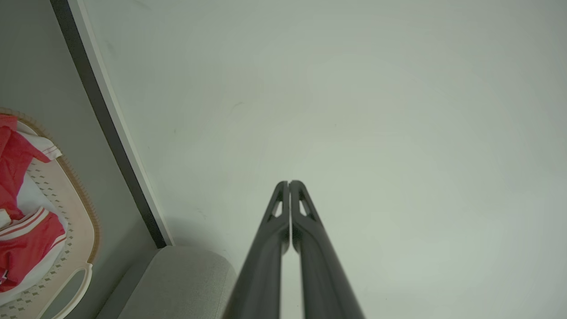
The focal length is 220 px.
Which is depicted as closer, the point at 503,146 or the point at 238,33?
the point at 238,33

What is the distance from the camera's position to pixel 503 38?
0.454 metres

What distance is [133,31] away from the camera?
1.554ft

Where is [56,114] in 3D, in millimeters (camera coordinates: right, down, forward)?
(-491, -98, 462)

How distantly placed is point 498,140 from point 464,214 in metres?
0.266

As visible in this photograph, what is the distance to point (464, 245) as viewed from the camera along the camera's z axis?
762 millimetres

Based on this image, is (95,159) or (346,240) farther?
(346,240)

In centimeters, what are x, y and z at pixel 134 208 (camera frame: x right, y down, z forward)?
(-48.2, 16.0, 70.2)

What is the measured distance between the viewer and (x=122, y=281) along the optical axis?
59.6cm

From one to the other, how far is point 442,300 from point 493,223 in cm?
49.5

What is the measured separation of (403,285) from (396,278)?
0.070 meters

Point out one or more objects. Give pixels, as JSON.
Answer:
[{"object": "clothing", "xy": [17, 196]}]

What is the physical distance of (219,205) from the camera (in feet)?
2.343

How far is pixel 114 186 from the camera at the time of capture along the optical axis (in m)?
0.624

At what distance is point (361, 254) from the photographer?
810 mm

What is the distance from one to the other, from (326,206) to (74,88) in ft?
2.390

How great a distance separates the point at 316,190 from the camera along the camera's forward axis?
0.671 meters

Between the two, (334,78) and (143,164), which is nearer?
(334,78)
